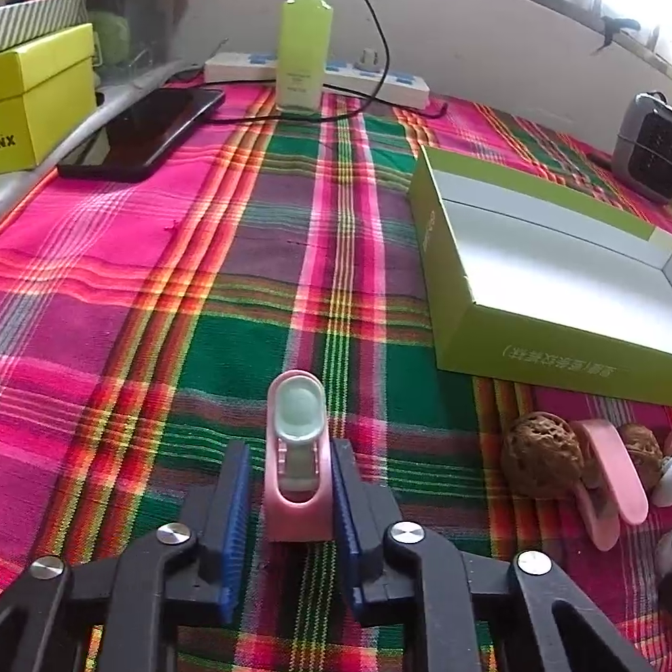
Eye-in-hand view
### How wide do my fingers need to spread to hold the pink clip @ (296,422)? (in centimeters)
1.8

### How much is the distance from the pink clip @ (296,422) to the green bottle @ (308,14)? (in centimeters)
33.4

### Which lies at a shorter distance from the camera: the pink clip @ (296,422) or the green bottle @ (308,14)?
pink clip

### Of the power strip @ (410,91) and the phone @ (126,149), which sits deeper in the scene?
power strip

